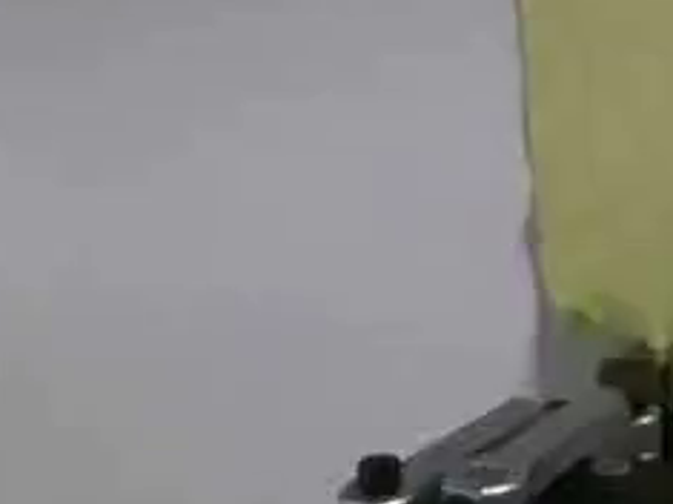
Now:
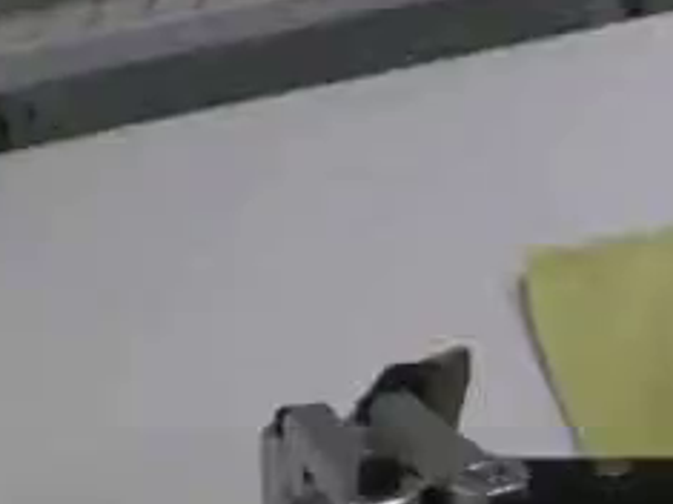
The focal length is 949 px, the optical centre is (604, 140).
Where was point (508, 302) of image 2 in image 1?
[533, 82]
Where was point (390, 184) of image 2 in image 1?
out of view
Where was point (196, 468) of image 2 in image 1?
[266, 142]
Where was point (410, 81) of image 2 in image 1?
out of view
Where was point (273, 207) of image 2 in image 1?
out of view
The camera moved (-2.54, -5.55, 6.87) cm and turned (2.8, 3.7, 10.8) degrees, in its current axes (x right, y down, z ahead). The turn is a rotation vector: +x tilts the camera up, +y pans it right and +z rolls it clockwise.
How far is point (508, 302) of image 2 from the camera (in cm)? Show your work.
In image 1: (533, 82)
Lens distortion: small
With the camera's turn undone = (533, 82) rotated by (-2.8, -3.7, -10.8) degrees = (466, 148)
Parallax in y = 148 - 302 = -154 px
Pixels from centre = 148 - 140 = 8 px
Depth = (focal length · move down - pixels from centre · move ahead) / parallax = (949 · (-5.55) - 8 · 6.87) / (-154) = (-5266.95 - 54.96) / (-154) = -5321.91 / (-154) = 34.6 cm
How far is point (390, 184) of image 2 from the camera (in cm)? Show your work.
In image 1: out of view, so can't triangulate
Estimated depth ≈ 43.8 cm
